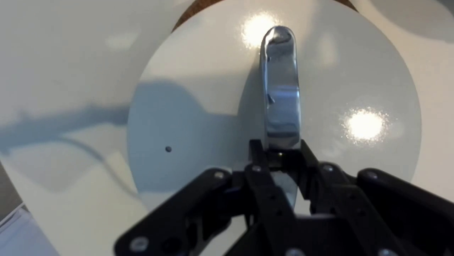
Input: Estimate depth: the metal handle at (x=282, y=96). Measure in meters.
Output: 0.157 m
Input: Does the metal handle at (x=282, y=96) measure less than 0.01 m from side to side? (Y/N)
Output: N
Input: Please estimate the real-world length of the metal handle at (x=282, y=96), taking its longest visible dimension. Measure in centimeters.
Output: 7.5 cm
